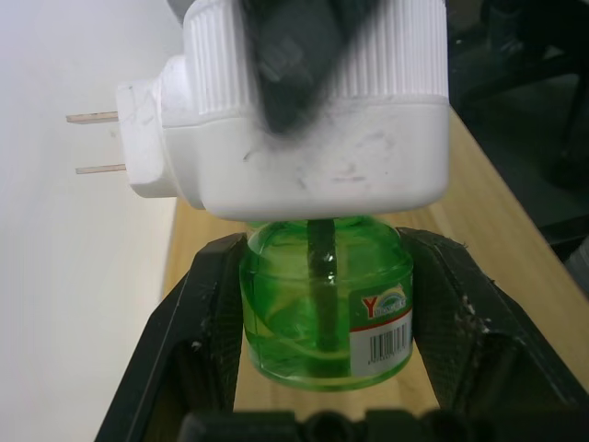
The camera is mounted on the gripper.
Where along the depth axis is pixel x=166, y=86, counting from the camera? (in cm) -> 6.5
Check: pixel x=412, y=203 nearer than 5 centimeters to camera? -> no
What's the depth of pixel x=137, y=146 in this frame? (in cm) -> 7.1
